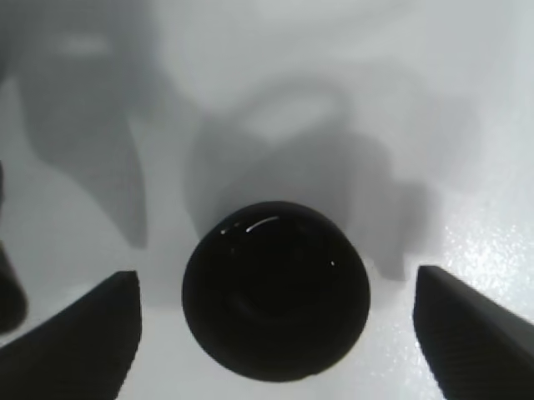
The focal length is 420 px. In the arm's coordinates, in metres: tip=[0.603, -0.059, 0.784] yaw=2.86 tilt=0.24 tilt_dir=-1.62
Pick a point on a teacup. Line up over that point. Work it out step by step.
Teacup: pixel (275, 287)
Where the gripper would land: (270, 257)
Gap right in the image ~ 0.001 m
Gap up in the image ~ -0.012 m
Image right, in the arm's axes = (cos(yaw), sin(yaw)) = (cos(2.86), sin(2.86)) = (-0.961, 0.278)
Image up, in the arm's axes = (-sin(yaw), cos(yaw)) = (-0.278, -0.961)
Move = gap right * image right + gap up * image up = 0.001 * (-0.961, 0.278) + (-0.012) * (-0.278, -0.961) = (0.002, 0.012) m
Target = tip + move = (0.603, -0.059) + (0.002, 0.012) = (0.605, -0.047) m
Length of the move = sqrt(0.002**2 + 0.012**2) = 0.012 m
Already lined up (within 0.02 m)? 0.012 < 0.02, so yes
